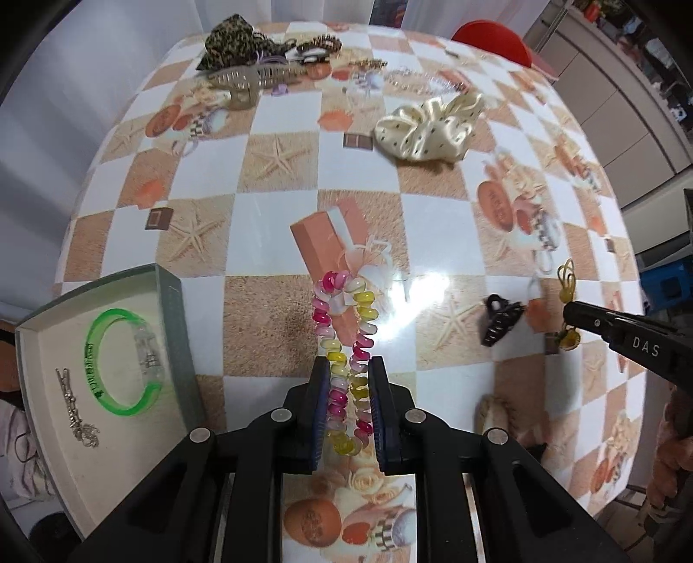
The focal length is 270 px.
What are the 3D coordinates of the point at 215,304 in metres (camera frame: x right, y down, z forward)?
(-0.090, 0.006, 0.164)

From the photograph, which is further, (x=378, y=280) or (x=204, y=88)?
(x=204, y=88)

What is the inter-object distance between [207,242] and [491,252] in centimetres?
22.1

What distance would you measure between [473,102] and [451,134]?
0.04 metres

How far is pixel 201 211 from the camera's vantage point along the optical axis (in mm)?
175

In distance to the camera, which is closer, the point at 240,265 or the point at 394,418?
the point at 394,418

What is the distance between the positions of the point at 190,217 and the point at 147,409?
0.481 feet

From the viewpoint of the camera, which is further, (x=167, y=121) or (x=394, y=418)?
(x=167, y=121)

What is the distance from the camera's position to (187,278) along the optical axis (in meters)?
0.17

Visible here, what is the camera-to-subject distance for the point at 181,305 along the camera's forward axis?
15.8 centimetres

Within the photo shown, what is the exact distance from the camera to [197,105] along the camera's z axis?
0.645 ft

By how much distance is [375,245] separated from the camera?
18.6cm

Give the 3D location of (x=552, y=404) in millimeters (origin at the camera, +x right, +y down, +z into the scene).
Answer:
(185, 99, 177)

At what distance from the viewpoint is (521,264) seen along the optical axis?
19.9 cm

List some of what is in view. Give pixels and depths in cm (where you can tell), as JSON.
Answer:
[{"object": "box", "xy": [173, 347], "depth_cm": 13.3}, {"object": "green bangle", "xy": [124, 362]}, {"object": "bead bracelet", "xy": [344, 347]}]

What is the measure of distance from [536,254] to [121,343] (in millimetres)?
356

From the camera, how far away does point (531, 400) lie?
17.5 cm

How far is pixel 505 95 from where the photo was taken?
262 millimetres
